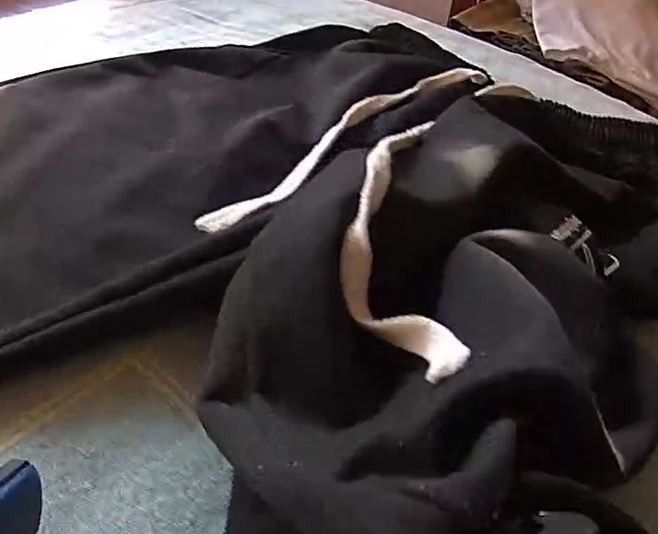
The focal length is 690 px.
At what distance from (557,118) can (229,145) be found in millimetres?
228

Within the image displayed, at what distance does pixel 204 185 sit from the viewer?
0.318 metres

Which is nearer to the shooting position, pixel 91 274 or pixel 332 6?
pixel 91 274

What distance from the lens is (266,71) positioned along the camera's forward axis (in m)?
0.470

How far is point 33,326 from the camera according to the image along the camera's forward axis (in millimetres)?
218

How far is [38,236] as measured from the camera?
0.902 ft

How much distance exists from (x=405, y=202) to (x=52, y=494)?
15.1cm

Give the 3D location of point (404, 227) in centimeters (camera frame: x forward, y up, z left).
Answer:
(23.5, 1.3, -2.6)

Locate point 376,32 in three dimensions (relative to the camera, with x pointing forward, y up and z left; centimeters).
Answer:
(53.5, 18.9, -4.2)

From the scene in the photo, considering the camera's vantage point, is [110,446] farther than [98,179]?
No

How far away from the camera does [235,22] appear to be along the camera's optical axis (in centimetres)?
58.6

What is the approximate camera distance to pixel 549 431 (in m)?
0.180

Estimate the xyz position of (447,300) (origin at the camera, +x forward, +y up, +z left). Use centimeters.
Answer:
(22.4, -1.1, -3.9)

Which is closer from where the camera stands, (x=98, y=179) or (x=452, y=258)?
(x=452, y=258)

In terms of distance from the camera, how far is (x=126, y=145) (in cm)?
34.4

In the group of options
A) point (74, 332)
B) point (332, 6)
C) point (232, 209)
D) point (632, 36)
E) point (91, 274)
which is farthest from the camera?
point (632, 36)

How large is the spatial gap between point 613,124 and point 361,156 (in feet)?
0.965

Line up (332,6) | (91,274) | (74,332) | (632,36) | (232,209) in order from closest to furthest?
(74,332), (91,274), (232,209), (332,6), (632,36)

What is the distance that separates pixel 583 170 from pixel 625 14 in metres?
0.920

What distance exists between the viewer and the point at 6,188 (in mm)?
302

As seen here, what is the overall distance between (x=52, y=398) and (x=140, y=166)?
14.9cm

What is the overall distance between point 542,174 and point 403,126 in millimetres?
103

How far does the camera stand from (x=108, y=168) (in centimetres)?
32.3
